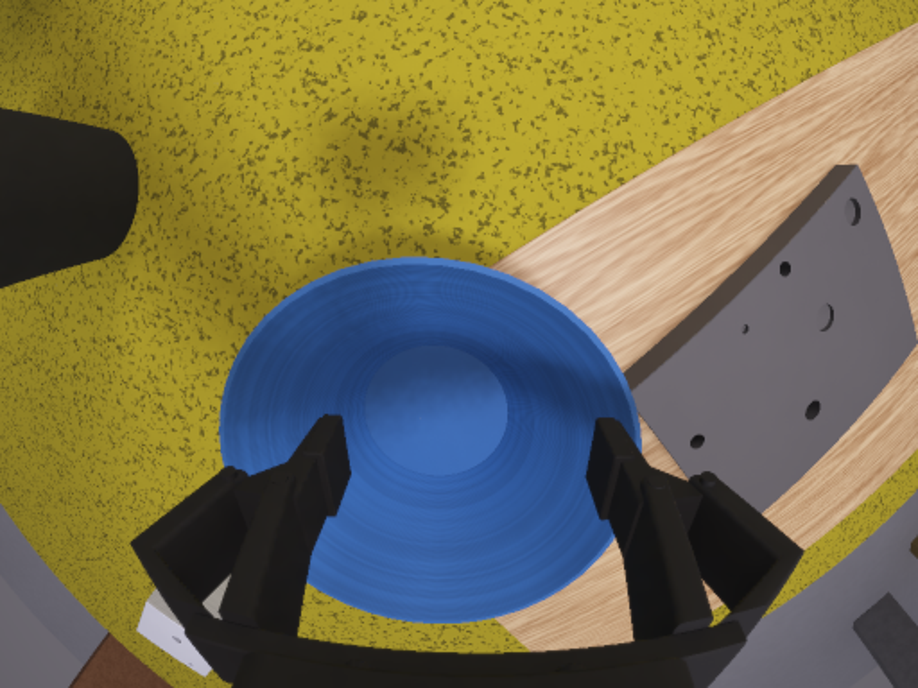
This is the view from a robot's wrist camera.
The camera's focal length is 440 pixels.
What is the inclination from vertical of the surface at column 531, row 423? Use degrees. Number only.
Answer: 35
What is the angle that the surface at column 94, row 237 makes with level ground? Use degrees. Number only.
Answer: 87
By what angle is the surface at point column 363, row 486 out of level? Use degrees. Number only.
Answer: 55
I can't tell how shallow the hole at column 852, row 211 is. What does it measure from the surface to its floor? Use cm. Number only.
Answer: 0.5
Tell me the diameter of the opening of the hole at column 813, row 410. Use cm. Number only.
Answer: 1.3
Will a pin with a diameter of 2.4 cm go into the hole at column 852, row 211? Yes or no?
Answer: no
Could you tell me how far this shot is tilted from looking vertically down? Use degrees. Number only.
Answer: 16
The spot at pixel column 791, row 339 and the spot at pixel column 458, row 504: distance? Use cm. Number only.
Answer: 20.4
